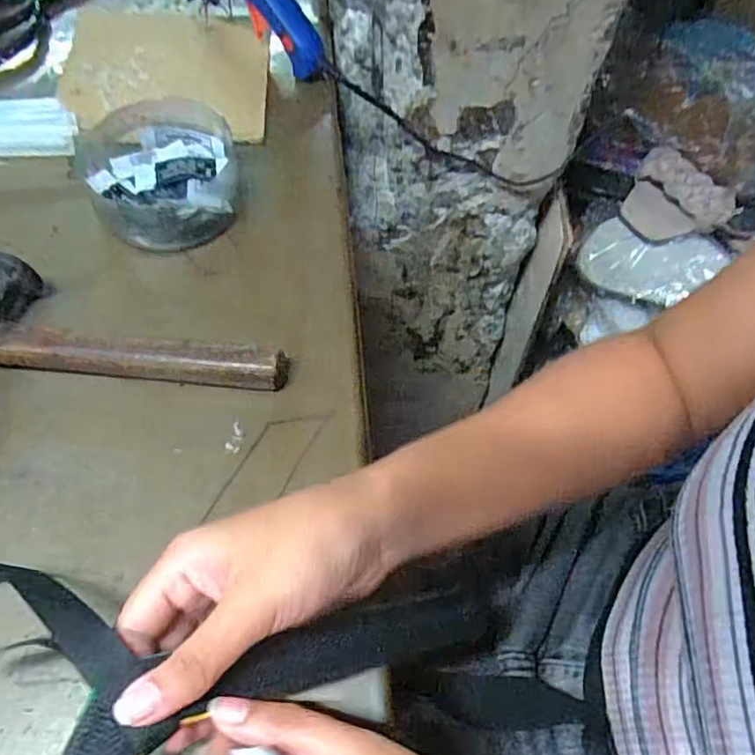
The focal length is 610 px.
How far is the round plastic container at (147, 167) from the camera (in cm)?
40.2
